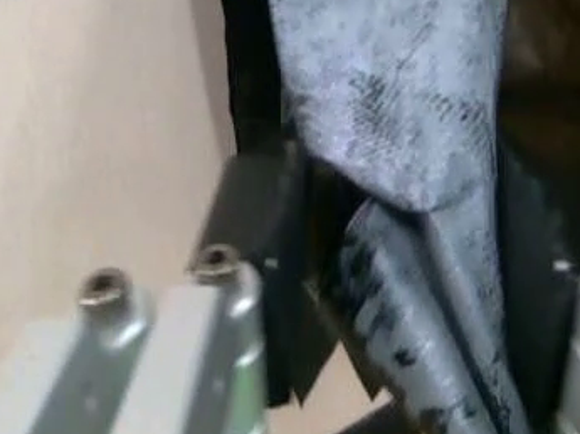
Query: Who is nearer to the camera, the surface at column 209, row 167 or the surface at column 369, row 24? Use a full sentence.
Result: Between the surface at column 369, row 24 and the surface at column 209, row 167, the nearer to the camera turns out to be the surface at column 369, row 24.
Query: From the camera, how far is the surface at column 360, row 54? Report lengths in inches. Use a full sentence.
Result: The surface at column 360, row 54 has a depth from the camera of 4.3 in.
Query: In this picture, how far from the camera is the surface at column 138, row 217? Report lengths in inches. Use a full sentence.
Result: The photo places the surface at column 138, row 217 at a depth of 12.9 in.
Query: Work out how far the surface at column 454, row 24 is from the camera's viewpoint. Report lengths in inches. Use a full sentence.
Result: The z-distance from the camera to the surface at column 454, row 24 is 4.3 in.
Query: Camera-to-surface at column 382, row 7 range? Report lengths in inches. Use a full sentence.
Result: The depth of the surface at column 382, row 7 is 4.3 in.
